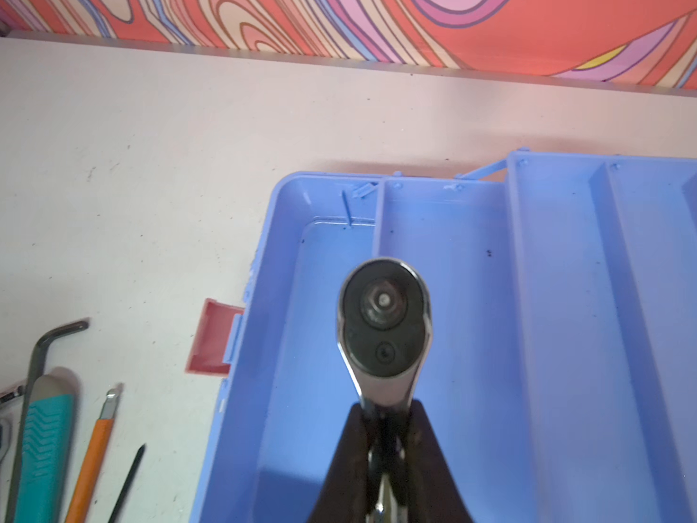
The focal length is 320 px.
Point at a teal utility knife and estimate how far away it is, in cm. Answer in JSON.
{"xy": [51, 409], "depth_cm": 26.5}
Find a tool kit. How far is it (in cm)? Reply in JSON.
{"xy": [594, 362], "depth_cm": 17.1}
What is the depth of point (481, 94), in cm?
40.2
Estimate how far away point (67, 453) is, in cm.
26.5
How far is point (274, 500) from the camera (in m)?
0.241
